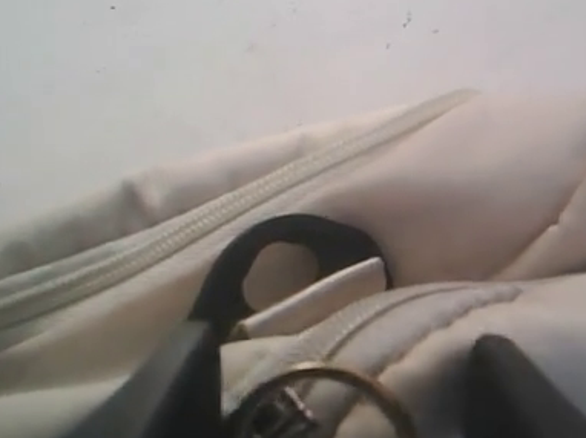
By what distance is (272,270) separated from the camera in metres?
0.161

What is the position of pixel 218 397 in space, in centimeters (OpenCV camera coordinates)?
(-1.0, 2.5, 10.9)

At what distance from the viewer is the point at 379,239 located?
156mm

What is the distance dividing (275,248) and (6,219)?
25.4 cm

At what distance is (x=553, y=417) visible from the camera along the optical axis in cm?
9.0

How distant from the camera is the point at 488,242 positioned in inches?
5.90

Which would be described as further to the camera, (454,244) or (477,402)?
(454,244)

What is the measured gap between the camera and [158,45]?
1.278 ft

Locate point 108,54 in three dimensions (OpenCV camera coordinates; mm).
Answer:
(-95, -85, 395)

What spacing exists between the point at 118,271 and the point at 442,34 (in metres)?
0.234

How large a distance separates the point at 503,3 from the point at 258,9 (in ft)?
0.400

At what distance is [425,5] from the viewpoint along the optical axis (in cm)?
36.1

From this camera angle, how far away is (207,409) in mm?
102

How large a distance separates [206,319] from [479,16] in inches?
9.93

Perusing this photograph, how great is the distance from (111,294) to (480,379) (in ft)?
0.313

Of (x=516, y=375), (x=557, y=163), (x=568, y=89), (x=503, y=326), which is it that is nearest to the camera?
(x=516, y=375)

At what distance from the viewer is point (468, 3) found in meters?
0.356

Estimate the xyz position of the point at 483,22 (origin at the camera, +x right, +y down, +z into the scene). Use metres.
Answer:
(0.091, -0.094, 0.351)

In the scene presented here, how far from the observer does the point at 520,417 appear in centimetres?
9.0

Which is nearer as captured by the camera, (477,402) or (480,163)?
(477,402)

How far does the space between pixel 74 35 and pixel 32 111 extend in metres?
0.046

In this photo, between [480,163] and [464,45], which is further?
[464,45]

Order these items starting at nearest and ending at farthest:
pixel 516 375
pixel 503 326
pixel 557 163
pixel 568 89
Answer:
1. pixel 516 375
2. pixel 503 326
3. pixel 557 163
4. pixel 568 89
